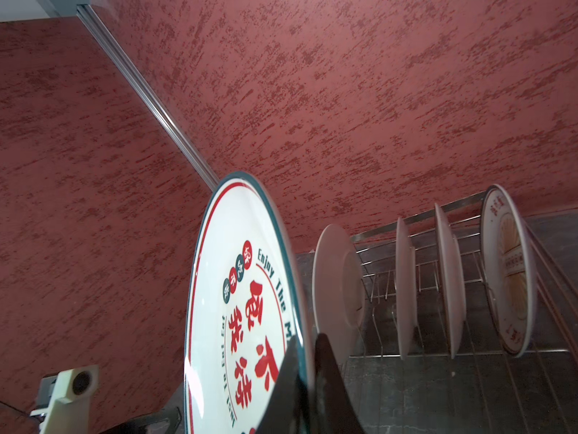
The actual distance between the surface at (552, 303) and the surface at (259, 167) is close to 67.1 cm.
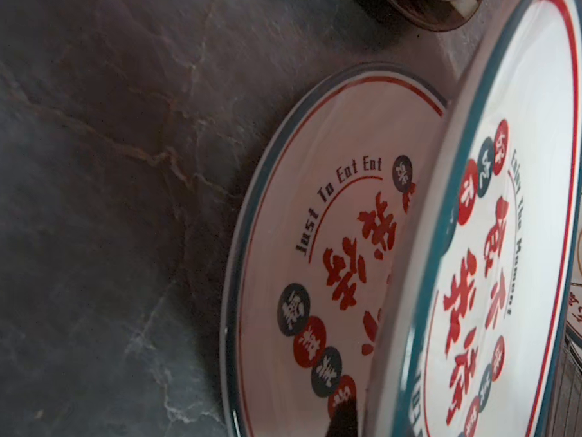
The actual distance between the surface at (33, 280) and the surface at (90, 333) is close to 2.0 cm.
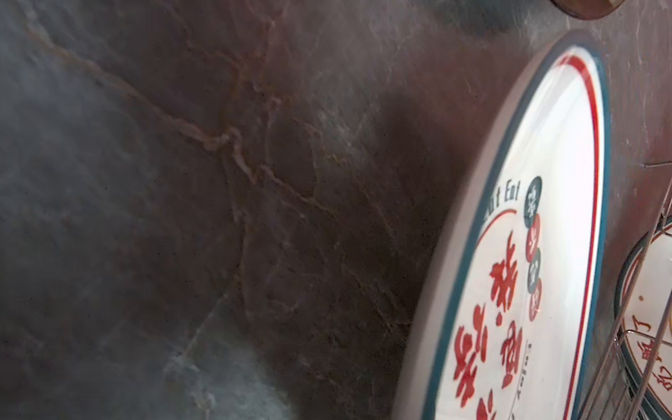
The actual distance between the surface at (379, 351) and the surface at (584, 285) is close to 11.8 cm.
